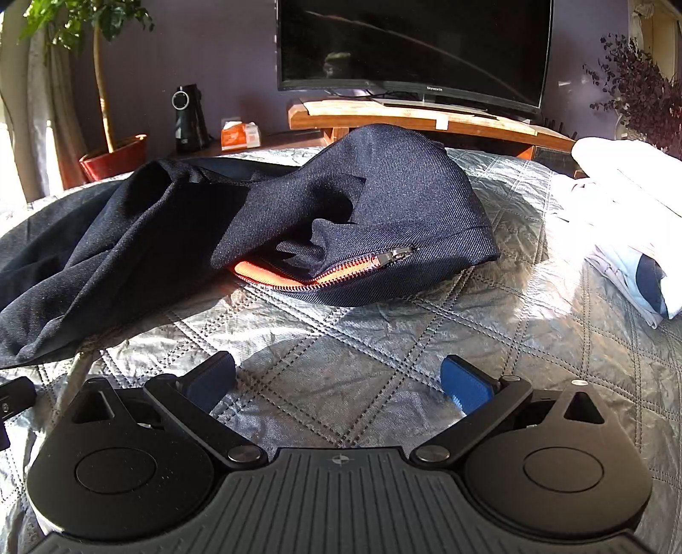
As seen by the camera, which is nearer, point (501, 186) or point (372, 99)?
point (501, 186)

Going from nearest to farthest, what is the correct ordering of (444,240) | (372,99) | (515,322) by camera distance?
(444,240), (515,322), (372,99)

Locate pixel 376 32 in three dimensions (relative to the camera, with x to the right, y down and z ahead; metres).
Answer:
(0.115, -0.819, 0.777)

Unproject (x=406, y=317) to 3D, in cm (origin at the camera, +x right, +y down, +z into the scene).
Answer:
(3.9, 1.8, 18.6)

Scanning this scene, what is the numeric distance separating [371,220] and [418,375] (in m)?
0.10

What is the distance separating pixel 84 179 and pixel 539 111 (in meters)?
1.83

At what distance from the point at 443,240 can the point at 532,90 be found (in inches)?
51.92

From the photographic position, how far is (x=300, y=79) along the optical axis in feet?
2.80

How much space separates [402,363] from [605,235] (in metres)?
0.23

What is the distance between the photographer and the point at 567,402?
0.07 m

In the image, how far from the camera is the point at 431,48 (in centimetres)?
82.8

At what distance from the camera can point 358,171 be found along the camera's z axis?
227mm

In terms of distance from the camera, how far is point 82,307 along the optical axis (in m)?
0.14

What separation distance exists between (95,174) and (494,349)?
3.636 feet

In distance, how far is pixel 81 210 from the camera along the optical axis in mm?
213

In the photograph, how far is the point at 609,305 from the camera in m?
0.19

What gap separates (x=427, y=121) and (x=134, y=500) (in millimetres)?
1035

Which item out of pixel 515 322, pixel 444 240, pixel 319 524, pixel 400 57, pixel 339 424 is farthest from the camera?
pixel 400 57

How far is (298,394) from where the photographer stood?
145mm

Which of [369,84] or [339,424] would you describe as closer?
[339,424]

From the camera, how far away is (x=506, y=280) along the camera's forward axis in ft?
0.71

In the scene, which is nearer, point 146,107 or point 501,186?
point 501,186

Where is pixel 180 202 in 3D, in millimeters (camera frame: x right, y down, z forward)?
(-105, -55, 185)
